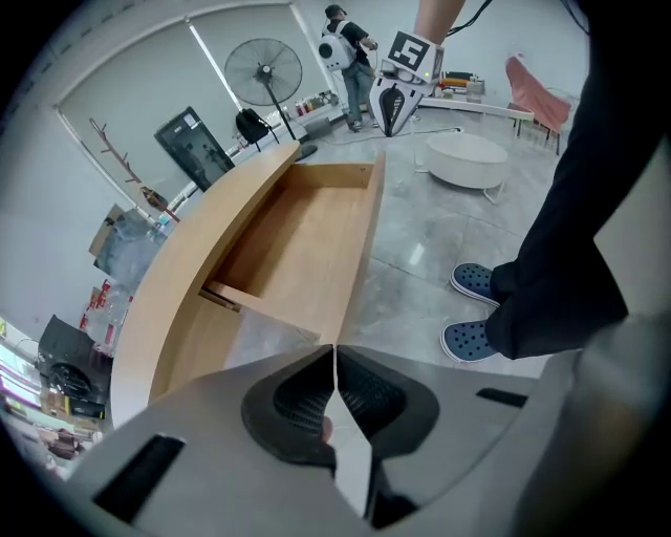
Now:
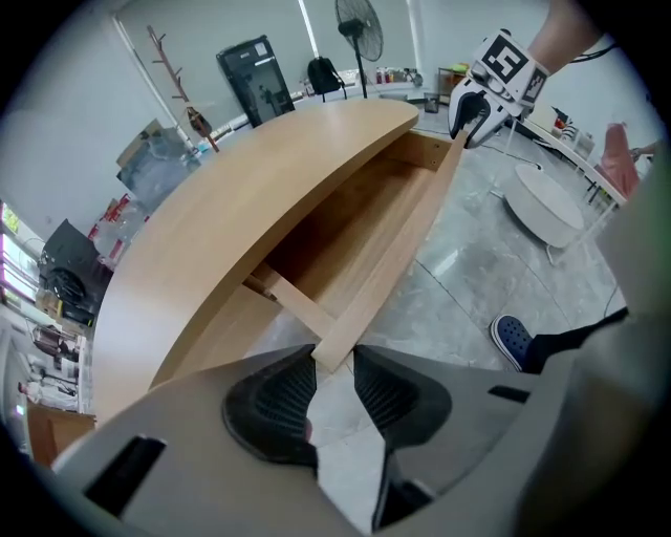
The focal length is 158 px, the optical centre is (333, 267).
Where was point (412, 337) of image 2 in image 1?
[381, 317]
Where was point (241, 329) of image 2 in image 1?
[216, 334]
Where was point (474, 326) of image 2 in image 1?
[434, 287]
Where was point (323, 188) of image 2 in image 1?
[231, 230]
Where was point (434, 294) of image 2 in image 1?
[388, 275]
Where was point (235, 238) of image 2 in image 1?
[194, 269]
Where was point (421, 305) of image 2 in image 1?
[380, 288]
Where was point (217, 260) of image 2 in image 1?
[187, 282]
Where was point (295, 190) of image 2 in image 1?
[218, 236]
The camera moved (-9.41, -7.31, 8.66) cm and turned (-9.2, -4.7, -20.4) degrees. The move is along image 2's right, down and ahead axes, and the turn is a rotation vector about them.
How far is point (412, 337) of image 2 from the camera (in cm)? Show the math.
Match in image 1: (381, 317)
Lens distortion: too large to triangulate
Depth by eye ≈ 43.7 cm
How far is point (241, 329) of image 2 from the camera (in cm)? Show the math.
Match in image 1: (216, 334)
Lens distortion: too large to triangulate
Depth by eye ≈ 17.1 cm
